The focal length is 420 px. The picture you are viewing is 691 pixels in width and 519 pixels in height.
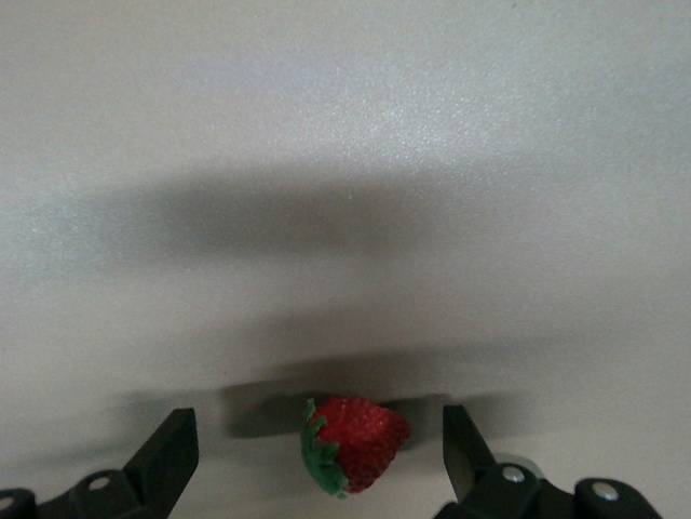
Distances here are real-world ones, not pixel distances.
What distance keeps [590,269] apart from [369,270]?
0.074 meters

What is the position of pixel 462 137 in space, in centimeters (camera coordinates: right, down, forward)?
(3.6, -3.9, 13.1)

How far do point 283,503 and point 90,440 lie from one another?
78mm

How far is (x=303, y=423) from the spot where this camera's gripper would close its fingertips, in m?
0.025

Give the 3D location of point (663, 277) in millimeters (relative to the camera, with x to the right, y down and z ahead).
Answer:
(106, 5, 139)

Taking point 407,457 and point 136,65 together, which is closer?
point 136,65

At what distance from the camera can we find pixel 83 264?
0.470 feet

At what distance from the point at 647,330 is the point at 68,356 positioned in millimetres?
205

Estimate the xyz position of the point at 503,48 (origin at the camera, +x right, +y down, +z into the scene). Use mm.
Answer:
(47, -64, 125)

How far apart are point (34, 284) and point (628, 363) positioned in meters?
0.211

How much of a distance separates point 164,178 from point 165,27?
0.151 ft

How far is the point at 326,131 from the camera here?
0.132m

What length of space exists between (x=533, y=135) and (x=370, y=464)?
11.6 cm

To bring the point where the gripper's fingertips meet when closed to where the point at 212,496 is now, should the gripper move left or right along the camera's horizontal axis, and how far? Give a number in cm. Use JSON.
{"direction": "left", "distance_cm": 4.2}

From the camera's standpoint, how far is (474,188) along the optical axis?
13.4cm

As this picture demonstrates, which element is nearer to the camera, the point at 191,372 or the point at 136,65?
the point at 136,65

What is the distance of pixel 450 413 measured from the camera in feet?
0.457

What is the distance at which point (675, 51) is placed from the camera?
124 mm

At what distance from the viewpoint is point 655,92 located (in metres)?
0.127

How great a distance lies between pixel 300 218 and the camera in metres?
0.138

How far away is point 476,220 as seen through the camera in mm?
137

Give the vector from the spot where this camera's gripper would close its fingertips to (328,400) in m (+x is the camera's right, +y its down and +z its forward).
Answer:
(0.004, -0.012, -0.019)

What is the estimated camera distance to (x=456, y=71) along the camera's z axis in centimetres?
12.7

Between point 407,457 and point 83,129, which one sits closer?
point 83,129

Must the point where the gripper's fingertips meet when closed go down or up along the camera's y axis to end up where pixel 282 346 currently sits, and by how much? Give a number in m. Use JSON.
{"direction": "up", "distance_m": 0.030}
